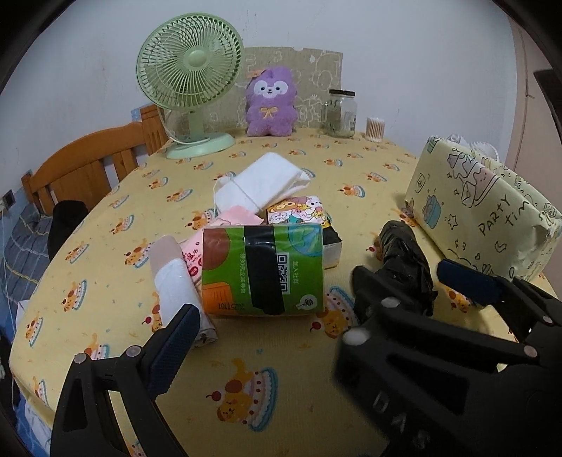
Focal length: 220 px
**Is the cartoon tissue pack at pixel (299, 211) at less than 110 millimeters from the camera?
a. No
b. Yes**
a

**the green tissue pack at pixel (263, 271) or the purple plush at pixel (269, 102) nearer to camera
a. the green tissue pack
b. the purple plush**
a

**Say how much deeper the folded white cloth at pixel (260, 183) sits than the beige-and-white roll at pixel (172, 278).
a. 65 millimeters
b. 116 millimeters**
a

**Q: distance between the purple plush at pixel (269, 102) and the cartoon tissue pack at pixel (299, 211)?
a. 239 millimeters
b. 443 millimeters**
b

